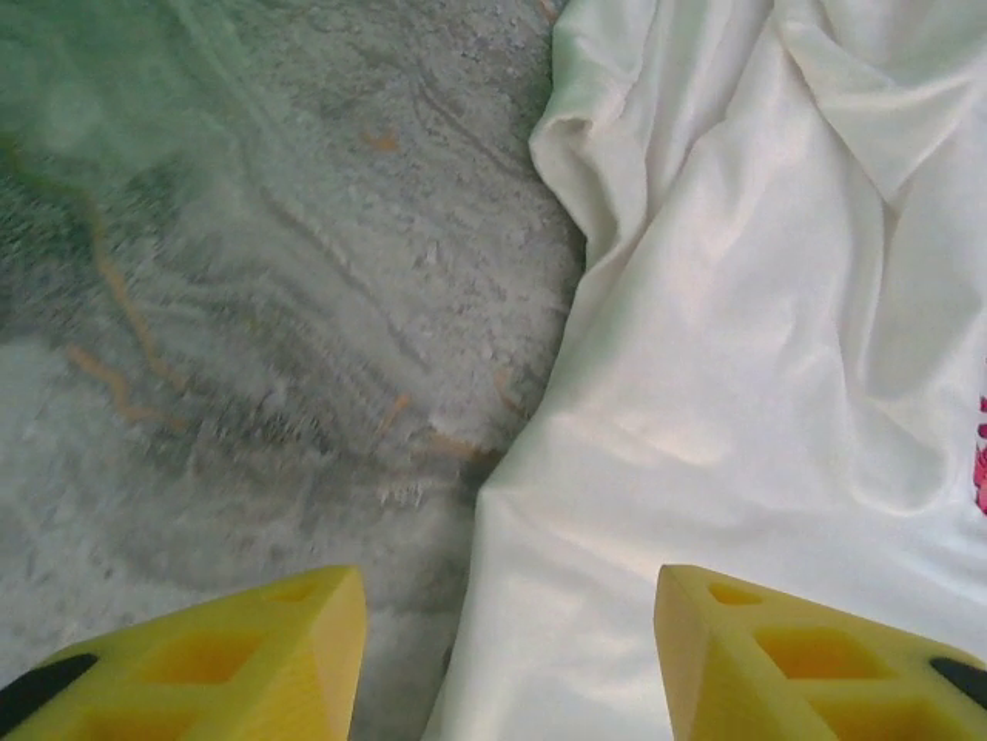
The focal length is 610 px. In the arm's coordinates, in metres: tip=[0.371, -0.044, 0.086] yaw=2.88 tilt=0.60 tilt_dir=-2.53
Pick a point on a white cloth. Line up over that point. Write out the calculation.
White cloth: at (756, 416)
Where the gripper would land: (401, 507)
Offset right in the image ≈ 0.121 m
Offset up in the image ≈ 0.020 m
Image right, in the arm's axes = (cos(yaw), sin(yaw)) = (cos(2.88), sin(2.88)) = (-0.966, 0.259)
Image up, in the arm's axes = (-sin(yaw), cos(yaw)) = (-0.259, -0.966)
Move = offset right × image right + offset up × image up = 0.121 × (-0.966, 0.259) + 0.020 × (-0.259, -0.966) = (-0.122, 0.012) m
Target = tip + move = (0.371, -0.044) + (-0.122, 0.012) = (0.249, -0.032) m
Length of the move = √((-0.122)² + 0.012²) = 0.123 m
Lined up to begin with (within 0.02 m)? 0.123 ≥ 0.02, so no
